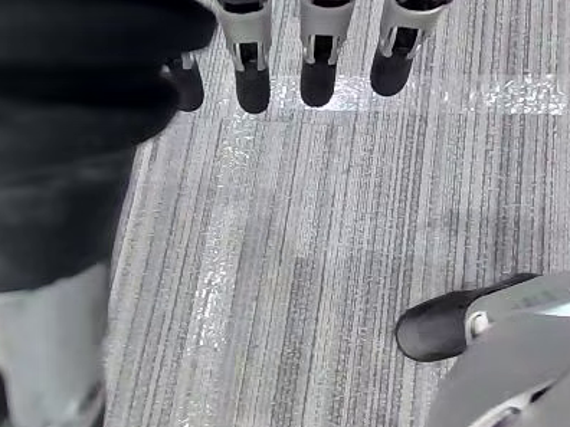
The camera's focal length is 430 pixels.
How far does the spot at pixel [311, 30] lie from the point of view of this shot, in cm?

The camera is 14.6 centimetres from the spot at pixel [311, 30].

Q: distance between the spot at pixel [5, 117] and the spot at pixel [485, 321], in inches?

That's roughly 10.1 inches.

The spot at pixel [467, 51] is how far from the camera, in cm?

It's 60.4 centimetres away.

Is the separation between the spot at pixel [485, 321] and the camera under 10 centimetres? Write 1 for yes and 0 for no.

0

